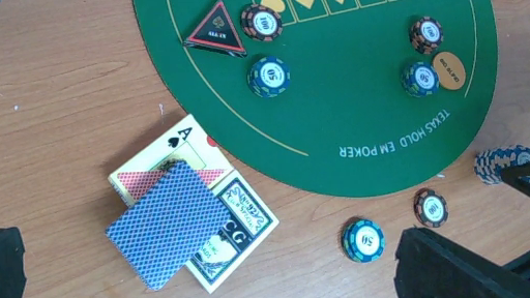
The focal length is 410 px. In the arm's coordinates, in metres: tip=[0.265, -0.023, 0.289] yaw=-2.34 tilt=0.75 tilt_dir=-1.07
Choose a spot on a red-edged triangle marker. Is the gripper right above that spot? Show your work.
Red-edged triangle marker: at (216, 35)
Spot straight below the gripper: (126, 232)
Offset right in the picture ≈ 0.080 m
Offset up in the picture ≈ 0.192 m
Picture right, in the arm's axes = (cos(yaw), sin(yaw)) = (cos(-2.34), sin(-2.34)) = (-0.696, -0.718)
Picture up, in the arm's axes = (-sin(yaw), cos(yaw)) = (0.718, -0.696)
Move = offset right × picture right + offset up × picture up = 0.080 × (-0.696, -0.718) + 0.192 × (0.718, -0.696) = (0.082, -0.191) m
Goal = tip + move = (0.265, -0.023) + (0.082, -0.191) = (0.347, -0.214) m
Length of the move = √(0.082² + (-0.191)²) = 0.208 m
Lined up (within 0.02 m)? 0.208 ≥ 0.02, so no
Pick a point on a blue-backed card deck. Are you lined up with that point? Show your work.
Blue-backed card deck: at (168, 225)
Spot straight below the gripper: (126, 232)
Offset right in the picture ≈ 0.032 m
Offset up in the picture ≈ 0.006 m
Picture right, in the arm's axes = (cos(yaw), sin(yaw)) = (cos(-2.34), sin(-2.34)) = (-0.696, -0.718)
Picture up, in the arm's axes = (-sin(yaw), cos(yaw)) = (0.718, -0.696)
Move = offset right × picture right + offset up × picture up = 0.032 × (-0.696, -0.718) + 0.006 × (0.718, -0.696) = (-0.018, -0.027) m
Goal = tip + move = (0.265, -0.023) + (-0.018, -0.027) = (0.247, -0.050) m
Length of the move = √((-0.018)² + (-0.027)²) = 0.032 m
Lined up (within 0.02 m)? 0.032 ≥ 0.02, so no
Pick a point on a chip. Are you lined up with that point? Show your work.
Chip: at (431, 209)
Spot straight below the gripper: (126, 232)
Offset right in the picture ≈ 0.326 m
Offset up in the picture ≈ 0.022 m
Picture right, in the arm's axes = (cos(yaw), sin(yaw)) = (cos(-2.34), sin(-2.34)) = (-0.696, -0.718)
Picture up, in the arm's axes = (-sin(yaw), cos(yaw)) = (0.718, -0.696)
Move = offset right × picture right + offset up × picture up = 0.326 × (-0.696, -0.718) + 0.022 × (0.718, -0.696) = (-0.211, -0.249) m
Goal = tip + move = (0.265, -0.023) + (-0.211, -0.249) = (0.054, -0.272) m
Length of the move = √((-0.211)² + (-0.249)²) = 0.326 m
Lined up (within 0.02 m)? 0.326 ≥ 0.02, so no
